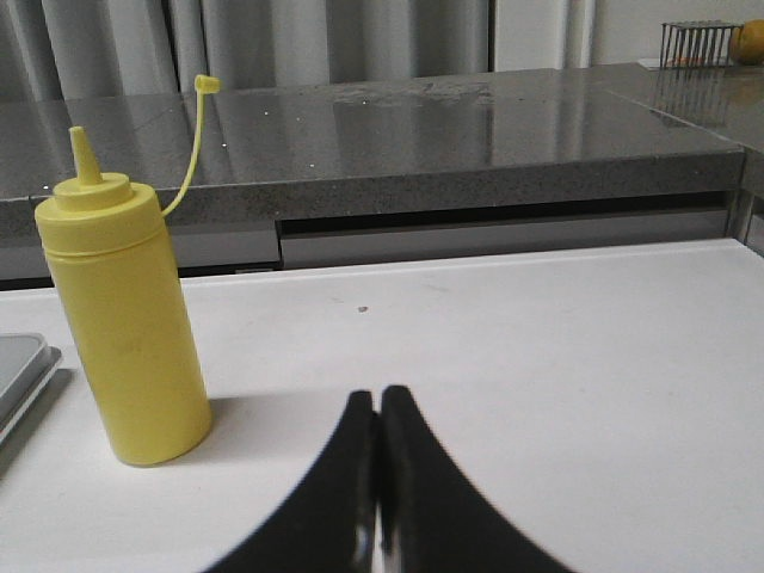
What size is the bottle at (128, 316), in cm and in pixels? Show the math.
Physical span ≈ 20.1 cm
Opposite edges: (71, 129), (171, 458)
Apparent span = √((171 − 71)² + (458 − 129)²) = 344 px
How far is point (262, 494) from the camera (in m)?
0.342
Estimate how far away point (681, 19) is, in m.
1.111
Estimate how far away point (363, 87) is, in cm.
103.7
